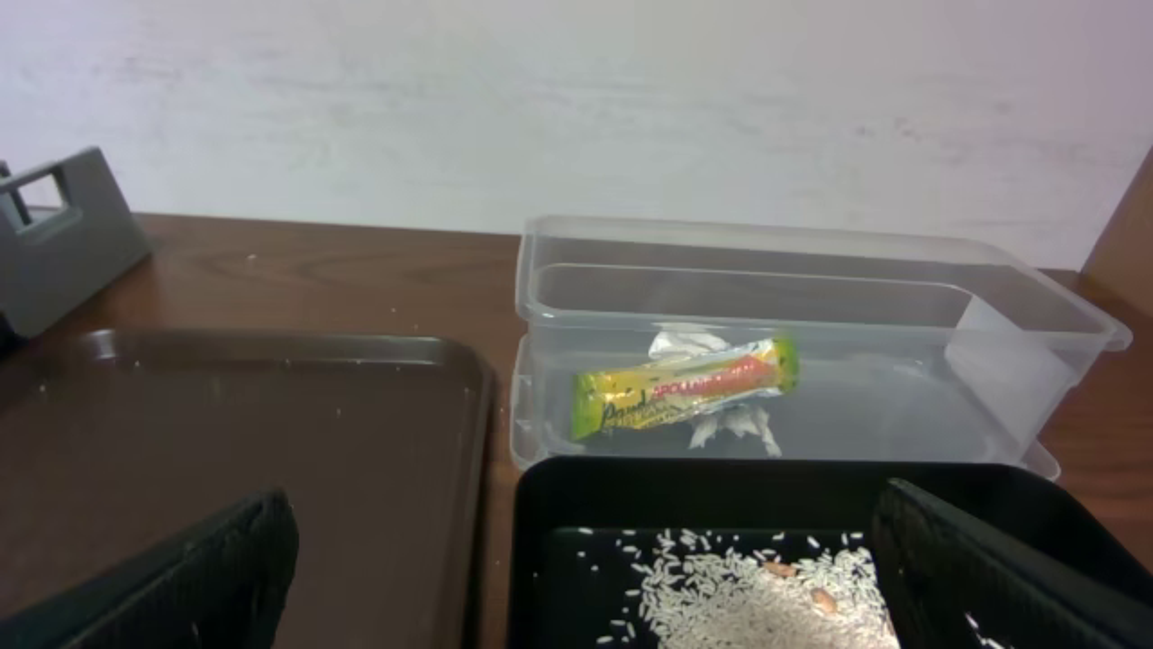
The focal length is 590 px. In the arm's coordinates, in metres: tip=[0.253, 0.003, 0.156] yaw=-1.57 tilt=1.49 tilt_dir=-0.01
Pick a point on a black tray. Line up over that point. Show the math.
Black tray: pixel (753, 498)
Spot straight below the gripper: below the picture
Gap right in the picture ~ 0.097 m
Gap up in the picture ~ 0.147 m
Picture right, in the arm's axes = (cos(yaw), sin(yaw)) = (cos(-1.57), sin(-1.57)) = (0.001, -1.000)
Picture up, in the arm's axes = (-sin(yaw), cos(yaw)) = (1.000, 0.001)
Move = gap right * picture right + gap up * picture up = 0.097 * (0.001, -1.000) + 0.147 * (1.000, 0.001) = (0.147, -0.097) m
New position = tip + move = (0.253, 0.003) + (0.147, -0.097) = (0.400, -0.094) m
Distance to move = sqrt(0.147**2 + (-0.097)**2) = 0.176 m
Lined up before the move (within 0.02 m)? 0.176 >= 0.02, so no
